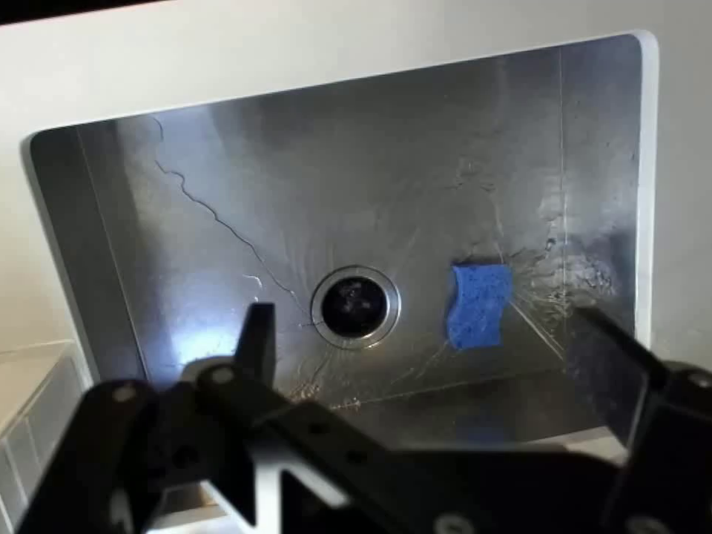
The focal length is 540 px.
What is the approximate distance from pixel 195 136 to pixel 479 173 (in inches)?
13.59

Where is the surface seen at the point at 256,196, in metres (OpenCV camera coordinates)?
(-0.120, -0.086, 0.649)

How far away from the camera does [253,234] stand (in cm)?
66.2

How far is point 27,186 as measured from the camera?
0.446m

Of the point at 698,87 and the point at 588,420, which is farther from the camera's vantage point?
the point at 588,420

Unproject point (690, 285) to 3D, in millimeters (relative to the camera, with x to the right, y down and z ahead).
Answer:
(346, 20, 593)

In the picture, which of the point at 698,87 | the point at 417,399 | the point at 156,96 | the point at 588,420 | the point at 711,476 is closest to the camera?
the point at 711,476

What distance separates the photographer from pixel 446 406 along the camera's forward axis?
2.379 ft

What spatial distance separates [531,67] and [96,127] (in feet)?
1.663

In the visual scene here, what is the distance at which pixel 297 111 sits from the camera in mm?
628

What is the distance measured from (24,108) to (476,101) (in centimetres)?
47.6

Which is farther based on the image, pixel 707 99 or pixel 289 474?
pixel 707 99

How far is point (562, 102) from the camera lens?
0.671 metres

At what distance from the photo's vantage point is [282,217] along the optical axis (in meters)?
0.661

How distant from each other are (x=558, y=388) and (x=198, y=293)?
1.585 feet

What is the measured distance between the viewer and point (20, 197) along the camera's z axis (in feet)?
1.469

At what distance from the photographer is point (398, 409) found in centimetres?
73.6

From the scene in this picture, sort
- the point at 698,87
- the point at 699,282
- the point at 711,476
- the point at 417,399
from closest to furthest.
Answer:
the point at 711,476 → the point at 698,87 → the point at 699,282 → the point at 417,399

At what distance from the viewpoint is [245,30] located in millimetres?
438

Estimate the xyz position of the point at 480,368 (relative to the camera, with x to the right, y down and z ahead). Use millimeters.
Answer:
(171, 140, 763)

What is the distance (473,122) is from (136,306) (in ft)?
1.545

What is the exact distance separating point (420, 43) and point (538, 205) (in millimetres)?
321

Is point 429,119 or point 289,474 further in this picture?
point 429,119
